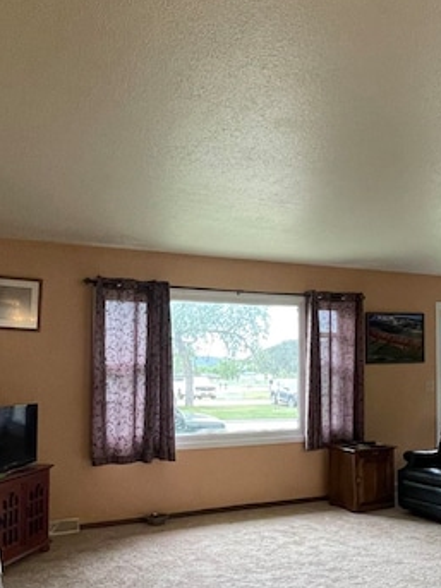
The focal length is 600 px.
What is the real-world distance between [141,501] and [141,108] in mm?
3648

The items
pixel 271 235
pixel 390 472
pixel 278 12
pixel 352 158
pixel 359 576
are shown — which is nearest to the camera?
pixel 278 12

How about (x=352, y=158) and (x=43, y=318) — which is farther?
(x=43, y=318)

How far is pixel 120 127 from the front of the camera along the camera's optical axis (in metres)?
2.54

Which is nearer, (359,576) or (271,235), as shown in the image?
(359,576)

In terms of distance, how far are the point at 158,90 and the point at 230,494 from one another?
4.08 meters

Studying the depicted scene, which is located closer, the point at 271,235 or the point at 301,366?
the point at 271,235

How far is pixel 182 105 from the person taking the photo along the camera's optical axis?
2.32 metres

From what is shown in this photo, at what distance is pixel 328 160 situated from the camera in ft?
9.45

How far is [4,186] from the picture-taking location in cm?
338

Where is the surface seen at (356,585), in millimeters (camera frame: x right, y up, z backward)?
(837, -1800, -3461)

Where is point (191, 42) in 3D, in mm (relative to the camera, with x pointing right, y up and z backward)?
(-80, 740, -1877)

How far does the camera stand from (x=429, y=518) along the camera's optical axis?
194 inches

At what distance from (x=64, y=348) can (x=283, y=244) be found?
6.46 ft

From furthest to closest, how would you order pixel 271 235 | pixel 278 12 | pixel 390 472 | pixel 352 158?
pixel 390 472, pixel 271 235, pixel 352 158, pixel 278 12

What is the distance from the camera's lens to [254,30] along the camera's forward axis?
1.81 m

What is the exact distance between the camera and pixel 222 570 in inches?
149

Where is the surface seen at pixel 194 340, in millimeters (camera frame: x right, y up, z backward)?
(-218, -453, -5406)

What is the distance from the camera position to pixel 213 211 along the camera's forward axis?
3.85 meters

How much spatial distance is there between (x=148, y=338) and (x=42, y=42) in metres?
3.34

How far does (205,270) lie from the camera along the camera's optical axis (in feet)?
17.8

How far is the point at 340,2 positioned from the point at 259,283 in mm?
4045

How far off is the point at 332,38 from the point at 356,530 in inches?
157
